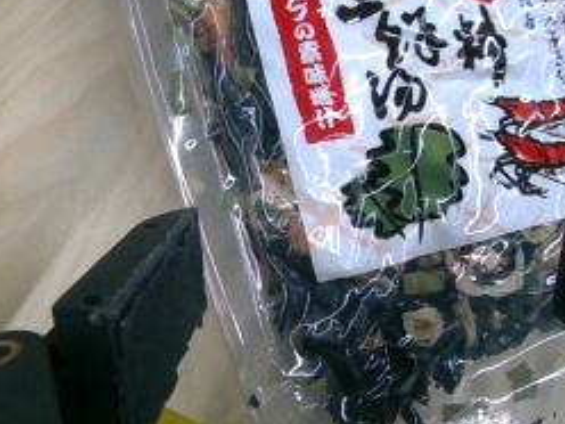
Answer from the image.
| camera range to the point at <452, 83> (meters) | 0.13 |
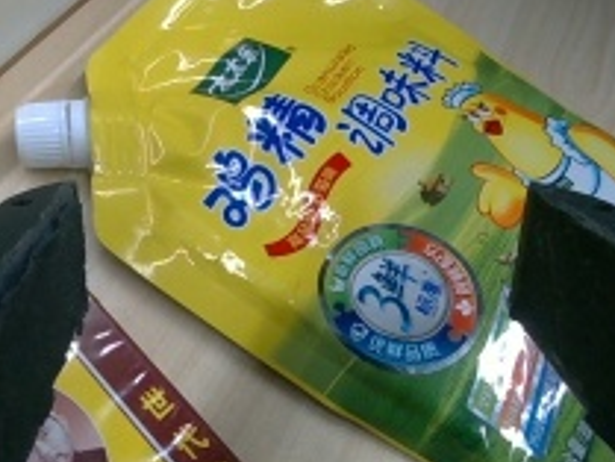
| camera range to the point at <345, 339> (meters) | 0.17 |
